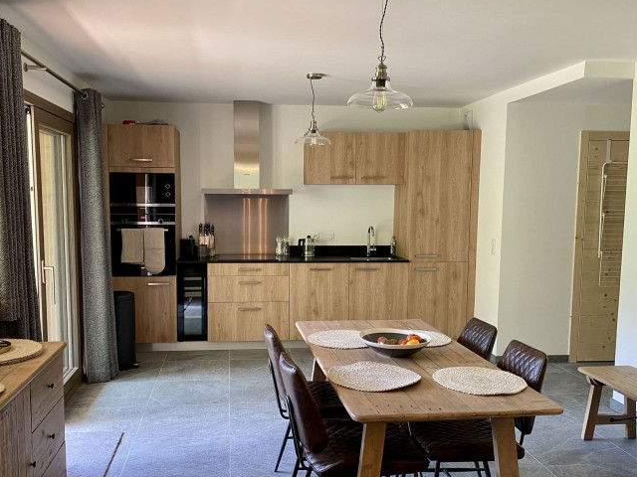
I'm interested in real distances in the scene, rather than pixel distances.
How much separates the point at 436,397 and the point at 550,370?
11.5 feet

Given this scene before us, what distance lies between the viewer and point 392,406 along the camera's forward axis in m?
2.23

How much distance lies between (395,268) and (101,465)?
3.48 m

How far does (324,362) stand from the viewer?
2.85 metres

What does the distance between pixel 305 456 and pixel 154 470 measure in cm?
110

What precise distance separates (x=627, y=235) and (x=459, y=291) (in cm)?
197

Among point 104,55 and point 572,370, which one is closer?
point 104,55

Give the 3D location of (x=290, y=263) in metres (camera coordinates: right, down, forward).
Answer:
(-0.28, 0.25, 5.80)

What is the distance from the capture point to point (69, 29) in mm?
3433

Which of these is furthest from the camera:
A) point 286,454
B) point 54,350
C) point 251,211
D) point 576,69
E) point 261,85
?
point 251,211

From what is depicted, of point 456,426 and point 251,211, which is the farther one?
point 251,211

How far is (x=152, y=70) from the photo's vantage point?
4.49 meters

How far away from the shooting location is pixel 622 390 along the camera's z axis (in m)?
3.52

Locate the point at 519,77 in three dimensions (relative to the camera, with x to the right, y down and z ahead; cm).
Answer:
(159, -128, 477)

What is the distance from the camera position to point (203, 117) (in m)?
6.13

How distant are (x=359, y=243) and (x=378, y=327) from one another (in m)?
2.90

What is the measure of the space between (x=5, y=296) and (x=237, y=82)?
2.84 m

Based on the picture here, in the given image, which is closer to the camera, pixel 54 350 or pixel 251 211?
pixel 54 350

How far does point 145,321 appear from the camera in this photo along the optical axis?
223 inches

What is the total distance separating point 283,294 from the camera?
581 centimetres

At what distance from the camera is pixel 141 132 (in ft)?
18.1

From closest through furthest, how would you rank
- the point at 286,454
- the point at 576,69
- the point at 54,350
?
the point at 54,350, the point at 286,454, the point at 576,69

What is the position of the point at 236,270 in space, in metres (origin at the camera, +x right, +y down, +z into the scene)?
(-0.81, 0.32, 5.73)
